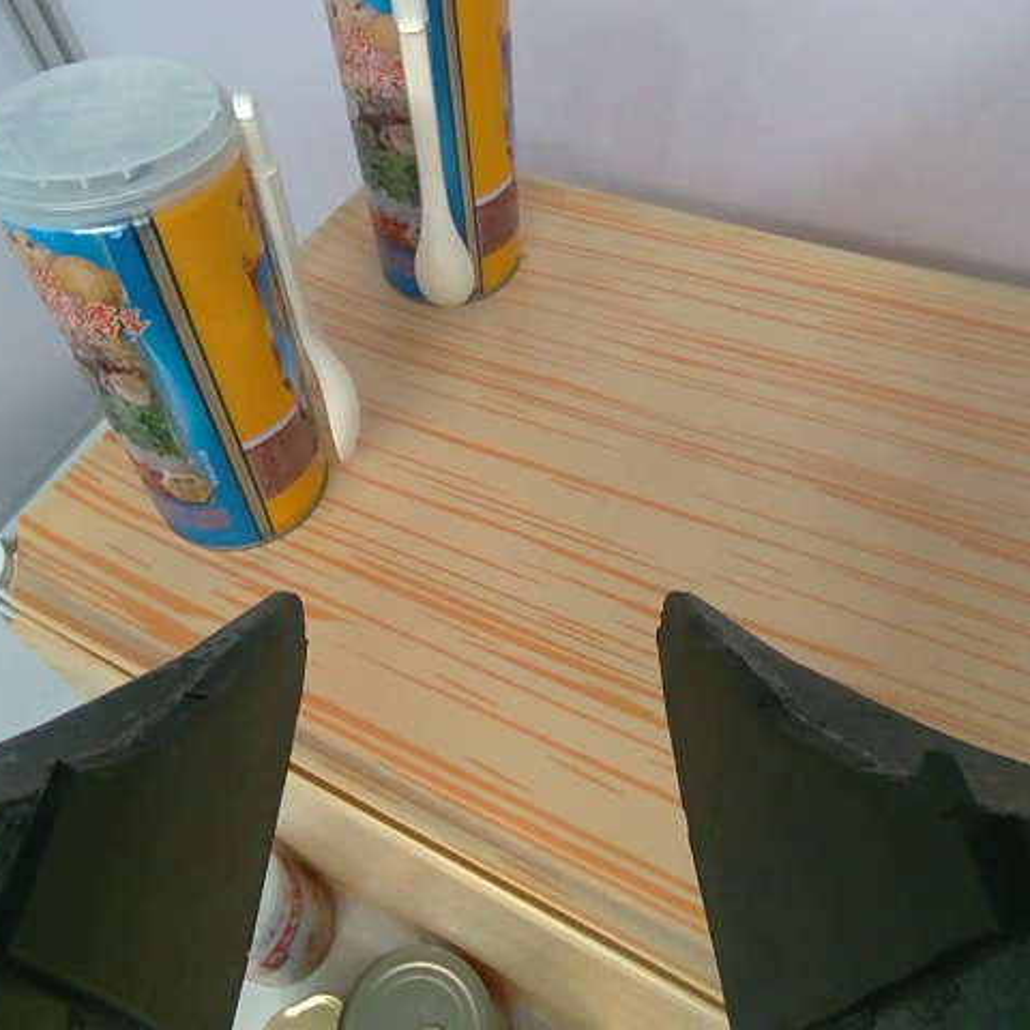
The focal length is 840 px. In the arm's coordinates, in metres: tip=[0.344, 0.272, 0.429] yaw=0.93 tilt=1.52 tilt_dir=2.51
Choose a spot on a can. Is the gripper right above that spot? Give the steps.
Can: at (108, 166)
Going straight down, the gripper lands at: (526, 795)
Gap right in the image ≈ -0.083 m
Gap up in the image ≈ 0.104 m
Image right, in the arm's axes = (cos(yaw), sin(yaw)) = (cos(0.93), sin(0.93)) = (0.598, 0.802)
Image up, in the arm's axes = (-sin(yaw), cos(yaw)) = (-0.802, 0.598)
Move = gap right × image right + gap up × image up = -0.083 × (0.598, 0.802) + 0.104 × (-0.802, 0.598) = (-0.133, -0.004) m
Target = tip + move = (0.344, 0.272) + (-0.133, -0.004) = (0.211, 0.268) m
Length of the move = √((-0.133)² + (-0.004)²) = 0.133 m
Lined up (within 0.02 m)? 0.133 ≥ 0.02, so no
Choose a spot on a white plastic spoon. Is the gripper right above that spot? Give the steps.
White plastic spoon: at (337, 385)
Going straight down, the gripper lands at: (526, 795)
Gap right in the image ≈ -0.057 m
Gap up in the image ≈ 0.128 m
Image right, in the arm's axes = (cos(yaw), sin(yaw)) = (cos(0.93), sin(0.93)) = (0.598, 0.802)
Image up, in the arm's axes = (-sin(yaw), cos(yaw)) = (-0.802, 0.598)
Move = gap right × image right + gap up × image up = -0.057 × (0.598, 0.802) + 0.128 × (-0.802, 0.598) = (-0.137, 0.031) m
Target = tip + move = (0.344, 0.272) + (-0.137, 0.031) = (0.207, 0.303) m
Length of the move = √((-0.137)² + 0.031²) = 0.140 m
Lined up (within 0.02 m)? 0.140 ≥ 0.02, so no
